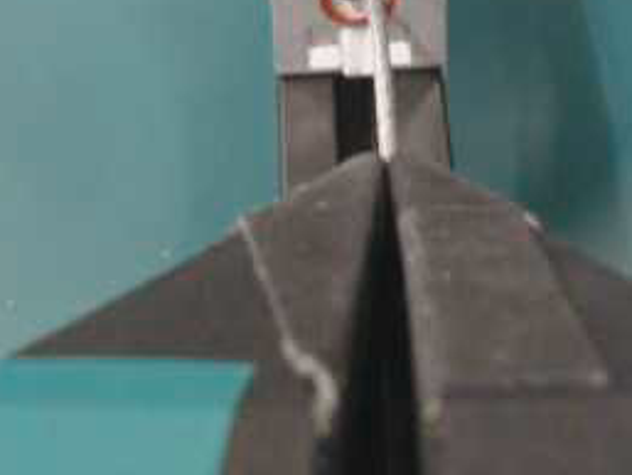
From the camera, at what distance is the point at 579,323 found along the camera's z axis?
9.6cm

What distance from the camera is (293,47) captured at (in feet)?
0.601

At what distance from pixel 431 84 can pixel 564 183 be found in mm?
42

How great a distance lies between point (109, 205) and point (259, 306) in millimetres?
121

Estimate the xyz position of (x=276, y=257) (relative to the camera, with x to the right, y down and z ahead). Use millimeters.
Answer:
(-3, 1, 114)

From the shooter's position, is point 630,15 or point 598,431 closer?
point 598,431

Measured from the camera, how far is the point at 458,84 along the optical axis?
0.235 meters

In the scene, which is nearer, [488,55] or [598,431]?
[598,431]

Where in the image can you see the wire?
(382, 94)

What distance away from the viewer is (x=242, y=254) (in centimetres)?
11.4

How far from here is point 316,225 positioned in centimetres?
12.4

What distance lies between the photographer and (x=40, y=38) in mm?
238

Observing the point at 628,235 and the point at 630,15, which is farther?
the point at 630,15

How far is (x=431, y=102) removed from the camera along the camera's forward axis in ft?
0.620

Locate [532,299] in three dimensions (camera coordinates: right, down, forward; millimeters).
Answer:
(14, 4, 102)

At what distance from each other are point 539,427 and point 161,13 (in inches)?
6.71

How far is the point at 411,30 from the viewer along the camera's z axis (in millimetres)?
182
